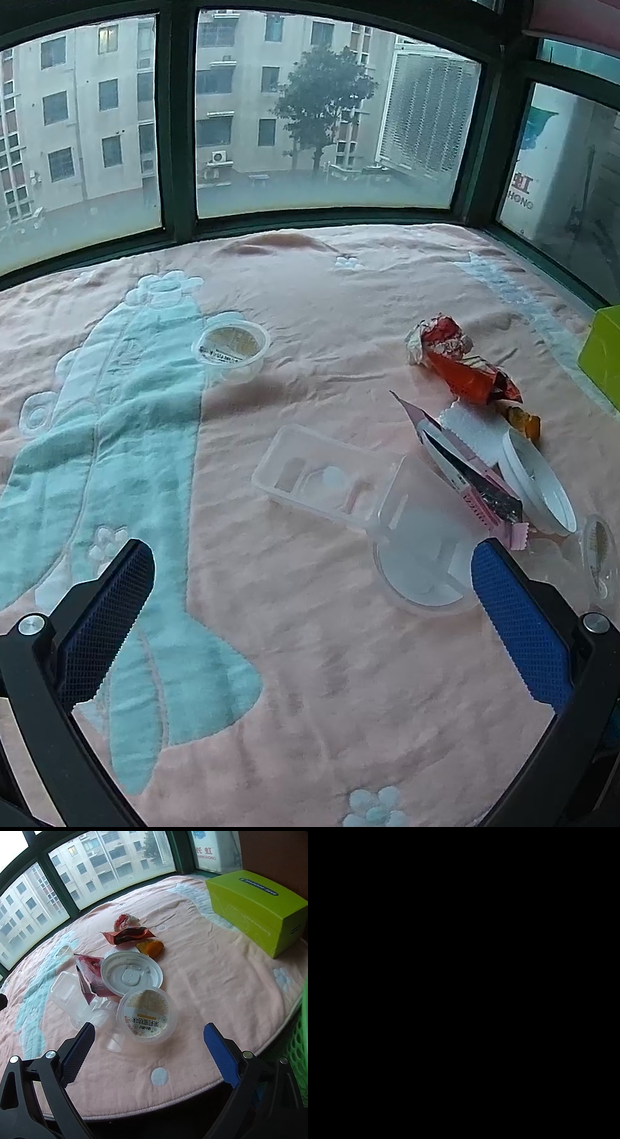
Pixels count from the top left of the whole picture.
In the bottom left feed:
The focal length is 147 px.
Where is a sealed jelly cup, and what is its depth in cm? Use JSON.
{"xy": [146, 1014], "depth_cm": 17.0}
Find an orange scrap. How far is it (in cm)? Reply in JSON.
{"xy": [150, 948], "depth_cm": 26.0}
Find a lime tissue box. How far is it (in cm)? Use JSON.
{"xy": [259, 909], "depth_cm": 16.0}
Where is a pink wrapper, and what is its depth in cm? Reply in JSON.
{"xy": [91, 978], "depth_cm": 20.6}
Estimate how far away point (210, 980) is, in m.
0.208
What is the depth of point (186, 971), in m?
0.232
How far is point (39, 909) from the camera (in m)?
0.503
